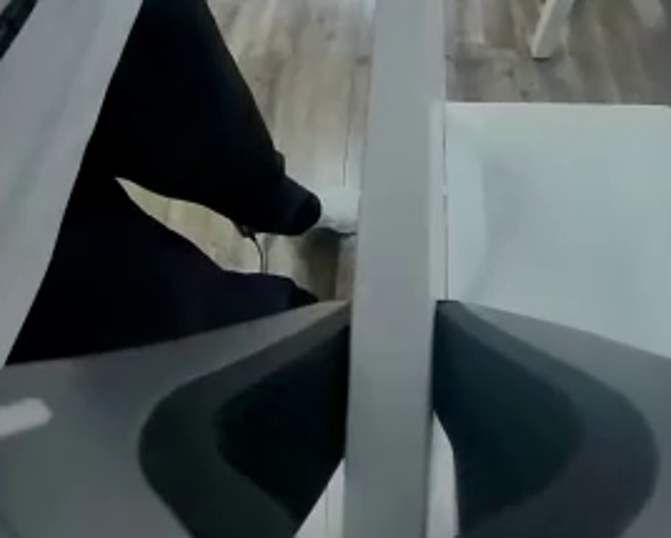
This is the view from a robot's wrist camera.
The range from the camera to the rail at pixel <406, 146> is 9.6 cm.
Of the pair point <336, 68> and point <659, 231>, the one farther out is point <336, 68>.
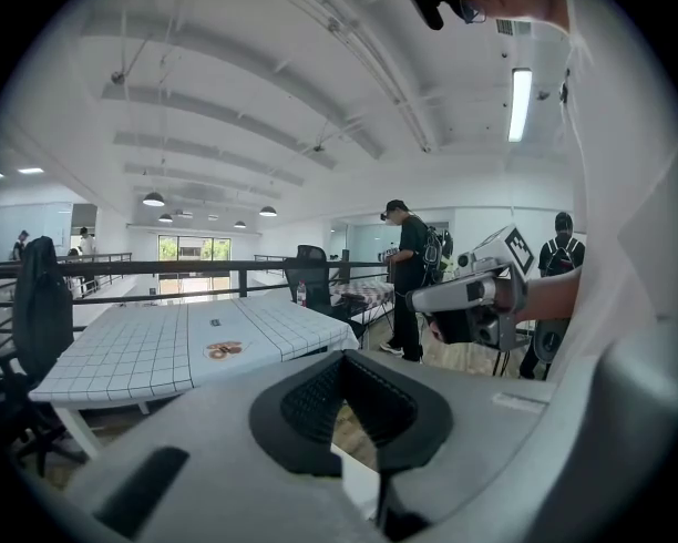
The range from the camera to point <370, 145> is 310.5 cm.
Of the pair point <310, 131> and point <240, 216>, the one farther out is point <240, 216>.
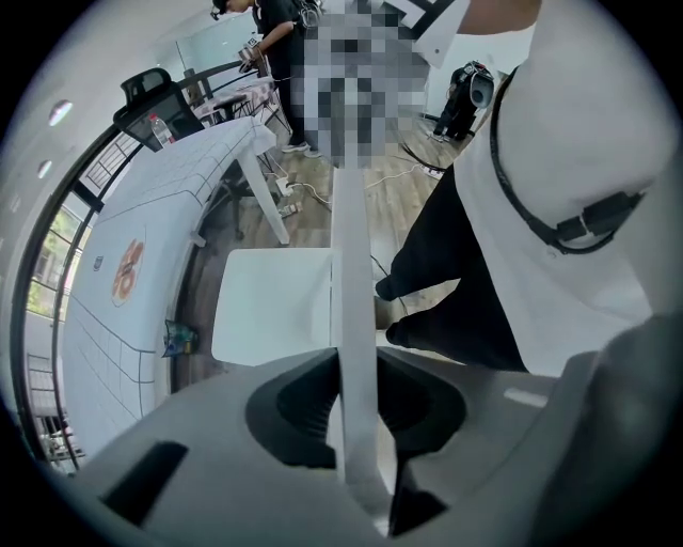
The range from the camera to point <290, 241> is 106.1 cm.
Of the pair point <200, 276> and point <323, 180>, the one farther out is point <323, 180>.
